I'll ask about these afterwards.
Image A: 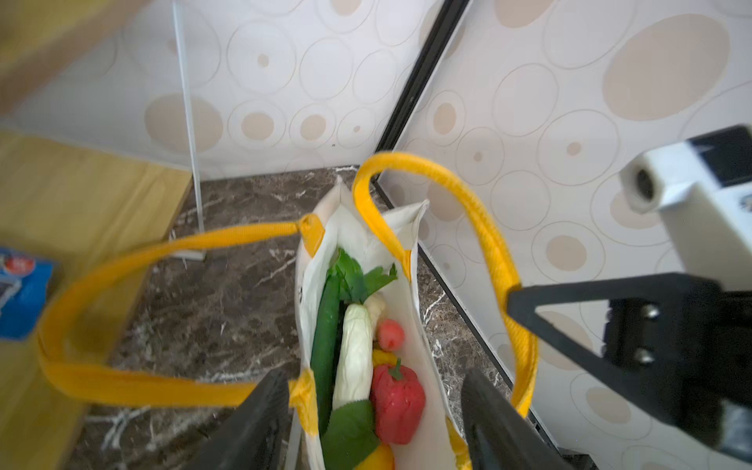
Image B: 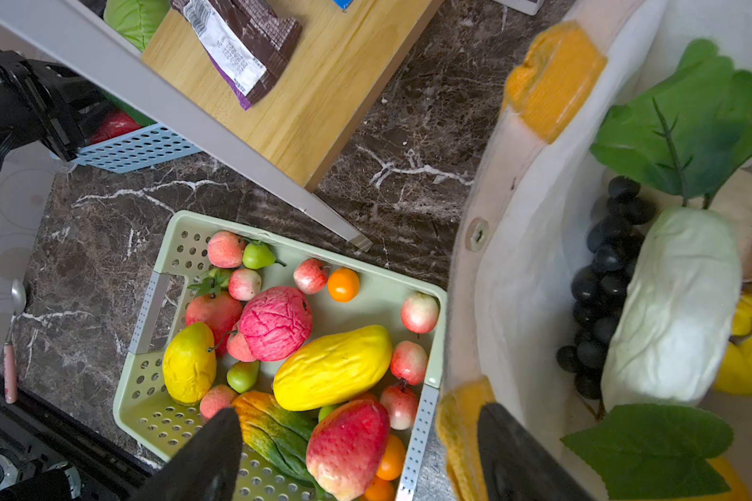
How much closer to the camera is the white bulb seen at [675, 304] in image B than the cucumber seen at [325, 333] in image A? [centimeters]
17.2 centimetres.
